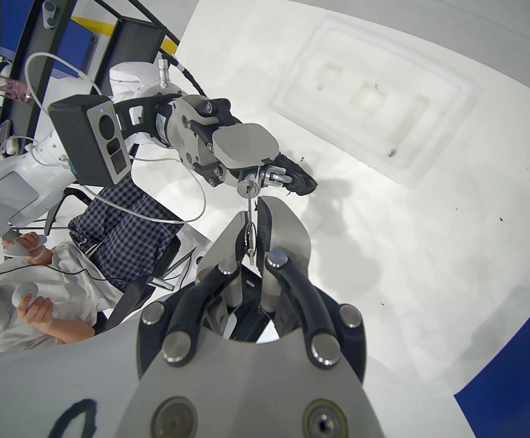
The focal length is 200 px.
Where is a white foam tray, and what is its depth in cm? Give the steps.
Location: (383, 102)
Edge pixels: (343, 150), (404, 45)
Apparent span = √((404 − 343)² + (150 − 45)²) = 121 px
Real span ≈ 22.5 cm
Distance from the camera = focal length × real span / apparent span = 200 × 22.5 / 121 = 37.2 cm
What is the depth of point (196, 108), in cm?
18.1
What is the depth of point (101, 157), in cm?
14.7
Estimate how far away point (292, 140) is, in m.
0.448
